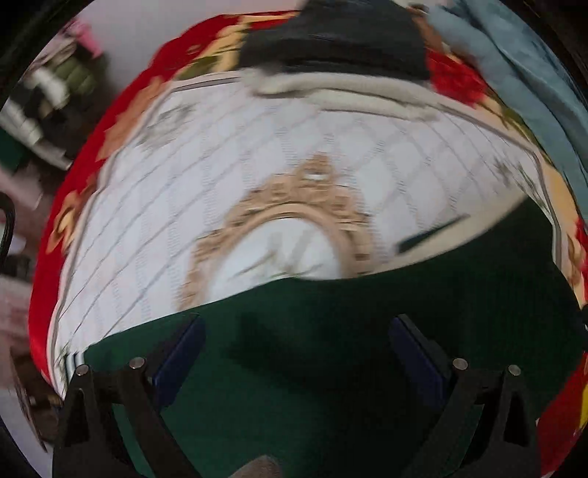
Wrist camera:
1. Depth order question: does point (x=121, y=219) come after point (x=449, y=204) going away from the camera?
yes
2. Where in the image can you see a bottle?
The camera can't see the bottle from here.
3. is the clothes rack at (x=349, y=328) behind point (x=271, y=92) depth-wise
The camera can't see the clothes rack from here.
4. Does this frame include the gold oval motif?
yes
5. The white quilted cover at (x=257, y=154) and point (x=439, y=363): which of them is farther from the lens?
My answer is the white quilted cover at (x=257, y=154).
